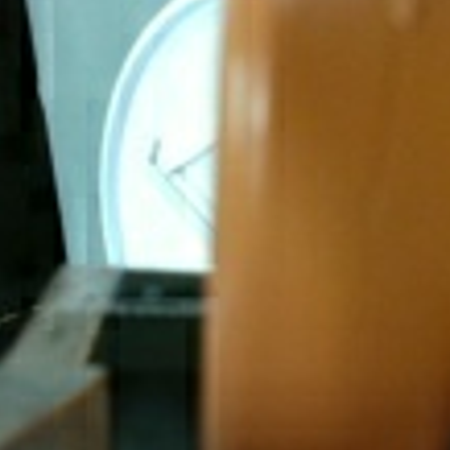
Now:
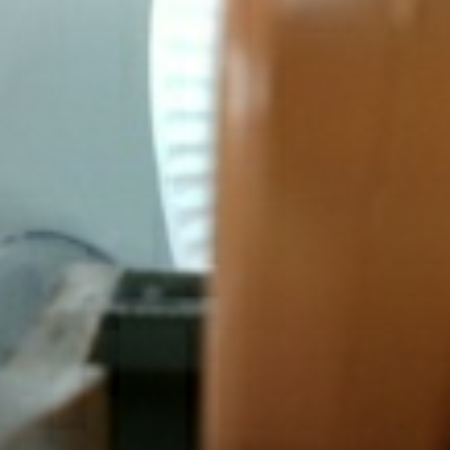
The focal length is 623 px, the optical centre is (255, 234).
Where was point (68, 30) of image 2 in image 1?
out of view
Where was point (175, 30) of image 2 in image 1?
out of view
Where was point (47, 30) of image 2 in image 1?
out of view
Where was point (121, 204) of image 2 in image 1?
out of view
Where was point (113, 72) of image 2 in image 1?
out of view
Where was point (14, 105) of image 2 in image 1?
out of view
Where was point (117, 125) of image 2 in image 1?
out of view
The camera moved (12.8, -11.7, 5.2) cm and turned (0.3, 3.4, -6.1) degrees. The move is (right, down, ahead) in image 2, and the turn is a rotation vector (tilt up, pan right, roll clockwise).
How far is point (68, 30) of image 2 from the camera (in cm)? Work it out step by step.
Same point in image 1: out of view, so can't triangulate
Depth by eye ~ 22.8 cm
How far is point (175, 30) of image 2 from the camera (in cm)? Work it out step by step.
Same point in image 1: out of view, so can't triangulate
Depth by eye ~ 16.0 cm
